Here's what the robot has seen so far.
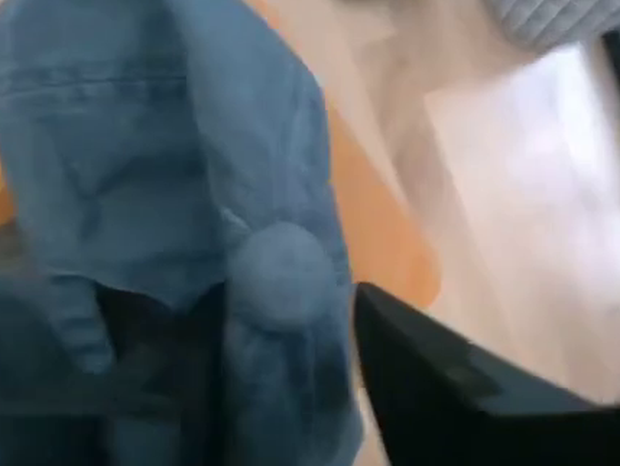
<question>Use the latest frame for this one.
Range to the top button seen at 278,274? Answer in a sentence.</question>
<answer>Relative to the camera, the top button seen at 278,274 sits at a depth of 3 in.</answer>
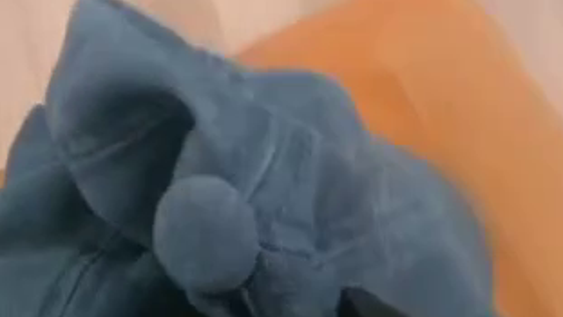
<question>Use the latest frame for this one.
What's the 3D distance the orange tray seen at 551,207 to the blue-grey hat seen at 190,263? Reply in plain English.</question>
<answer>Straight-line distance, the orange tray seen at 551,207 to the blue-grey hat seen at 190,263: 11 in.</answer>
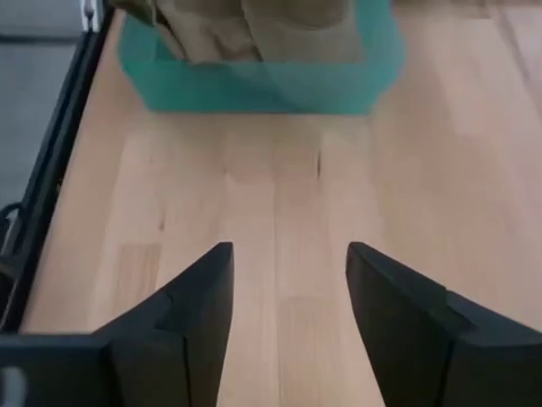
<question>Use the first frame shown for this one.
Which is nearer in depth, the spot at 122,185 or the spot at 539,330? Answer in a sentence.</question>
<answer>Between the spot at 539,330 and the spot at 122,185, the nearer to the camera turns out to be the spot at 122,185.</answer>
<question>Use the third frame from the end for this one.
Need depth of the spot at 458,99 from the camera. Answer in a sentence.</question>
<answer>The spot at 458,99 appears at a camera distance of 15 in.</answer>
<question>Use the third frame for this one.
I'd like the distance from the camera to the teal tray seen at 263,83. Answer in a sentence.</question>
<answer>The teal tray seen at 263,83 sits 14 in from the camera.</answer>
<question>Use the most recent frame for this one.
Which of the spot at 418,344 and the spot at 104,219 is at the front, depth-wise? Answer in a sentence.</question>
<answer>Between the spot at 104,219 and the spot at 418,344, the nearer to the camera turns out to be the spot at 418,344.</answer>
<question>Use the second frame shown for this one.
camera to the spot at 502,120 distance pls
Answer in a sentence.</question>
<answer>Relative to the camera, the spot at 502,120 sits at a depth of 13 in.</answer>
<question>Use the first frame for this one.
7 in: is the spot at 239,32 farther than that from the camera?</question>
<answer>No</answer>
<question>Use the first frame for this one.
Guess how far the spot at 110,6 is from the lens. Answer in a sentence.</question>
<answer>The z-distance from the camera to the spot at 110,6 is 5 in.</answer>
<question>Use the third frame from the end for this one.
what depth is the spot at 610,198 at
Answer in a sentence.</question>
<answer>The distance between the lens and the spot at 610,198 is 18 in.</answer>
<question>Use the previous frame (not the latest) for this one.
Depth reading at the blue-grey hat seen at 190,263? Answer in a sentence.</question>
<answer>The estimated depth of the blue-grey hat seen at 190,263 from the camera is 3 in.</answer>
